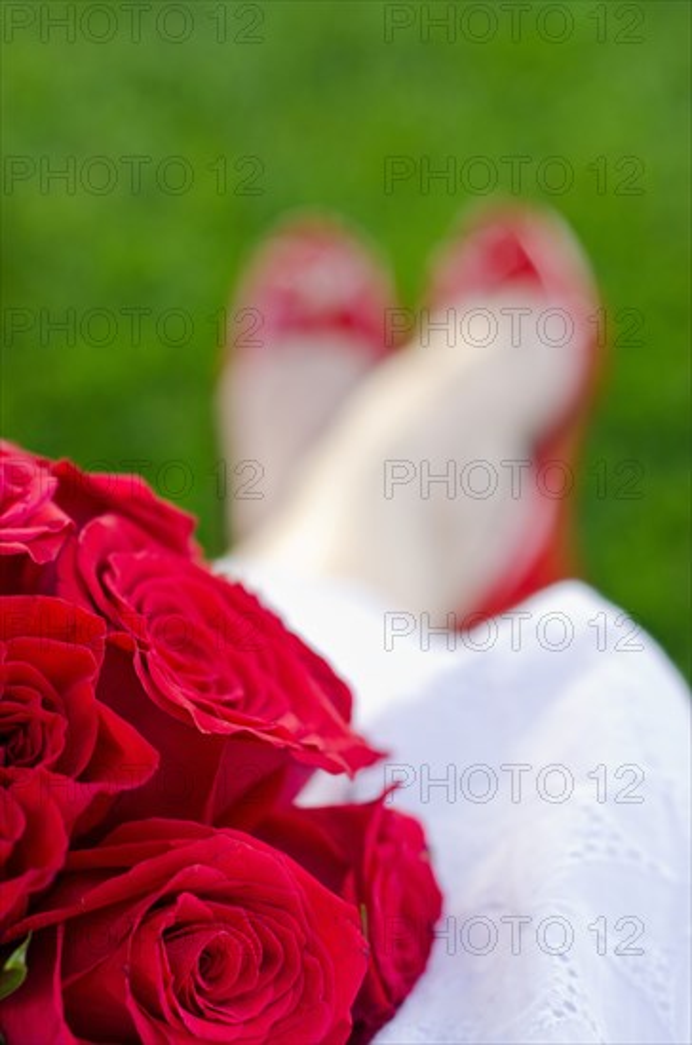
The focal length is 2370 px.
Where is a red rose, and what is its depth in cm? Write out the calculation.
Pixel: (217, 688)
Edges: (92, 532), (297, 783)
Span in the image = √((297 − 92)² + (783 − 532)²) = 324 px
Actual span ≈ 6.5 cm
Distance = focal length × actual span ÷ span in the image = 2370 × 6.5 ÷ 324 = 47.5 cm
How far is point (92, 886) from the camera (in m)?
0.458
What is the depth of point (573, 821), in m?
0.523
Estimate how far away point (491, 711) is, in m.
0.580
